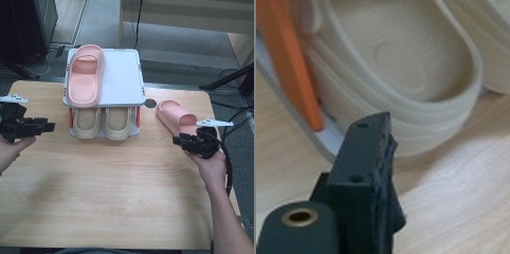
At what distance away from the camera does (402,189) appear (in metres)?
0.265

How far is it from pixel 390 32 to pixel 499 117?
0.102m

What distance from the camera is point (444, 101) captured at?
0.245 metres

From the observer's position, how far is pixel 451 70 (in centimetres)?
25.7

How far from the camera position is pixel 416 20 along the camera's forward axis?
0.273 metres

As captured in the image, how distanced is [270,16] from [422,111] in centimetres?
9.4

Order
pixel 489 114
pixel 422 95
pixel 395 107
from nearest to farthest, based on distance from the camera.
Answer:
pixel 395 107 → pixel 422 95 → pixel 489 114

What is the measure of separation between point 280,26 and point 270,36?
0.019 meters

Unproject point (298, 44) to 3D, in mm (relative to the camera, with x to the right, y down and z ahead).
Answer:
(-45, -45, 238)

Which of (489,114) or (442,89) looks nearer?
(442,89)

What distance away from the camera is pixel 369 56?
26.1 centimetres

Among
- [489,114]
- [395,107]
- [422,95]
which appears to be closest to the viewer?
[395,107]

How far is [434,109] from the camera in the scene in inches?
8.84

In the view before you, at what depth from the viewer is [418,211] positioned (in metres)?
0.260

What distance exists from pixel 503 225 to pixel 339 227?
209mm

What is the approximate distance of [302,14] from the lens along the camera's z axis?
9.43 inches

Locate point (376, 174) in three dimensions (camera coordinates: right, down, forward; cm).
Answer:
(-0.1, 0.9, 8.3)

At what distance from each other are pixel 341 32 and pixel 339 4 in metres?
0.053

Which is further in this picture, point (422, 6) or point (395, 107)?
point (422, 6)

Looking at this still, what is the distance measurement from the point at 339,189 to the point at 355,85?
6.21 inches

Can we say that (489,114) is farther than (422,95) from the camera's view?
Yes

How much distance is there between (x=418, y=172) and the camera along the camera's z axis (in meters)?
0.274

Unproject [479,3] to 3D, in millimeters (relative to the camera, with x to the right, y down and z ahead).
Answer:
(62, -79, 272)
